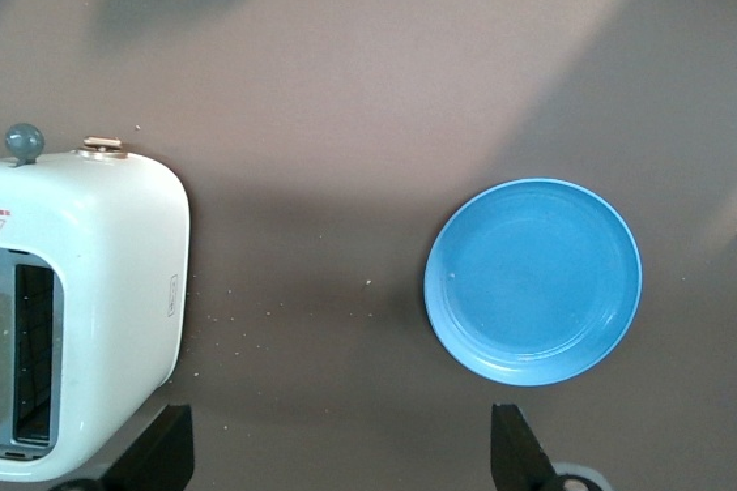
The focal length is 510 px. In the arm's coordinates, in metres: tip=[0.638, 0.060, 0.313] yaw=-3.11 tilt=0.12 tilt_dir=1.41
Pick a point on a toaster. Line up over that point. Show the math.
Toaster: at (82, 284)
Going straight down, the gripper lands at: (372, 220)
Error right in the picture ≈ -0.181 m
Error up in the picture ≈ -0.006 m
Picture right, in the arm's axes = (cos(yaw), sin(yaw)) = (cos(-3.11), sin(-3.11)) = (-1.000, -0.032)
Picture up, in the arm's axes = (-sin(yaw), cos(yaw)) = (0.032, -1.000)
Move = error right · picture right + error up · picture up = -0.181 · (-1.000, -0.032) + (-0.006) · (0.032, -1.000) = (0.181, 0.012) m
New position = tip + move = (0.638, 0.060) + (0.181, 0.012) = (0.819, 0.072) m
Distance to move = √(0.181² + 0.012²) = 0.181 m
Lined up before moving (within 0.02 m)? 0.181 ≥ 0.02, so no
